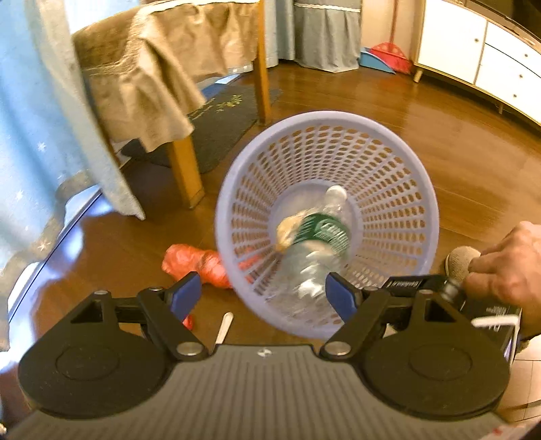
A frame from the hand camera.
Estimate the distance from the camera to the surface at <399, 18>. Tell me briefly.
I'd estimate 99.8 cm.
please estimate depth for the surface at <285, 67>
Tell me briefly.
117.9 cm.
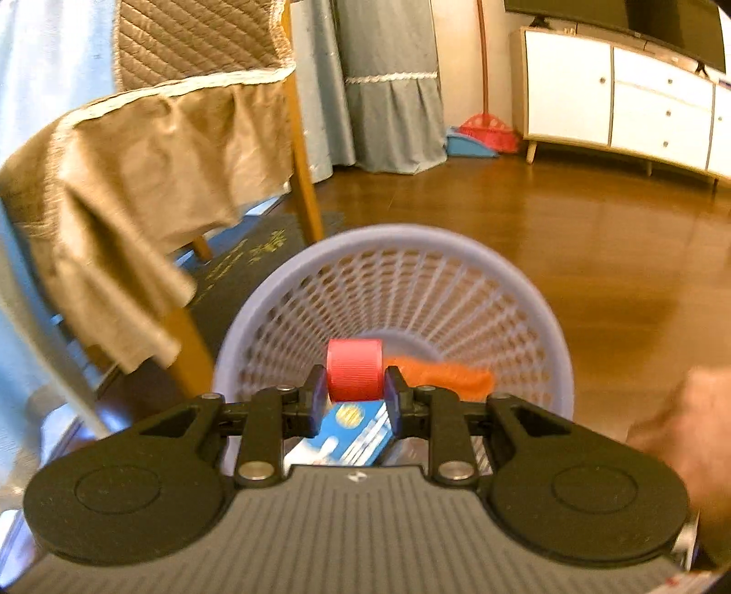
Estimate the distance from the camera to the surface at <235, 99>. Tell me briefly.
I'd estimate 32.5 cm.
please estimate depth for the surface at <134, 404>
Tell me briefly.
46.1 cm.
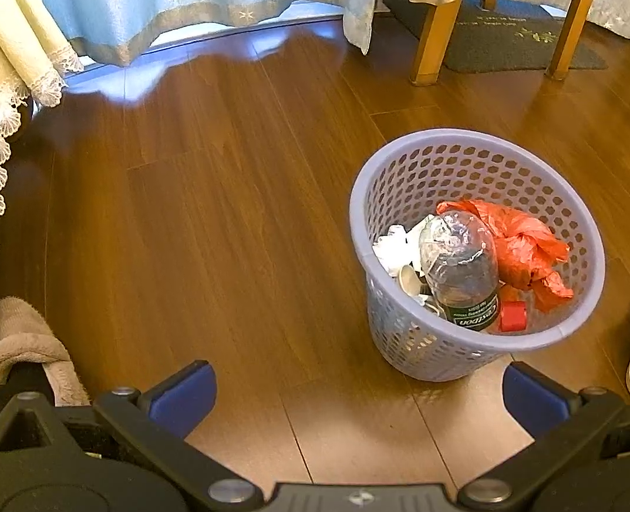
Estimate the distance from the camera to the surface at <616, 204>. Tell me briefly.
I'd estimate 66.2 cm.
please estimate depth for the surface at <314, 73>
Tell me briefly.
79.9 cm.
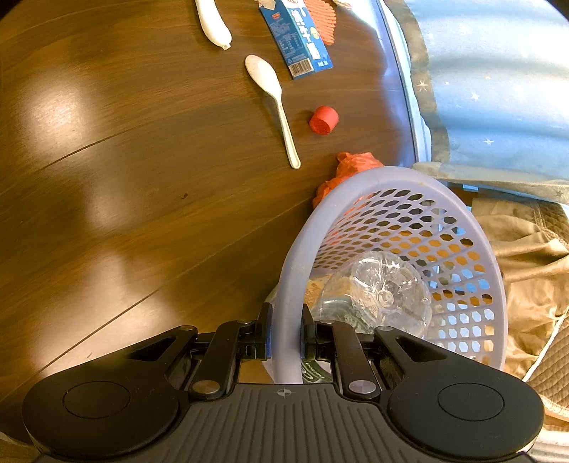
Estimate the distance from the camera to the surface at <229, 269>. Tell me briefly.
I'd estimate 26.6 cm.
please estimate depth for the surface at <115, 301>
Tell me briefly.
18.5 cm.
